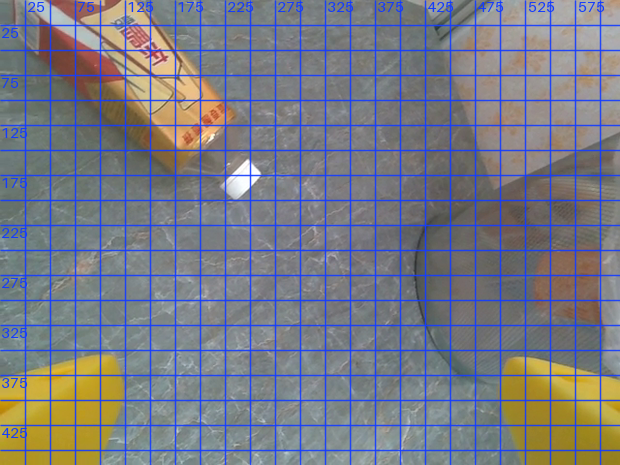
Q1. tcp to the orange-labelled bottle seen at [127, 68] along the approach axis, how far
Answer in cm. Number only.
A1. 18.8

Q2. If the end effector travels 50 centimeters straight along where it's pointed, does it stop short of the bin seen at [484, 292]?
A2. No

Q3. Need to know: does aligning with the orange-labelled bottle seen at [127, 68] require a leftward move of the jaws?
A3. Yes

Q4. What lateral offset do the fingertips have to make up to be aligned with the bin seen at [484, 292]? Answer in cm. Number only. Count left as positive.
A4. -17.1

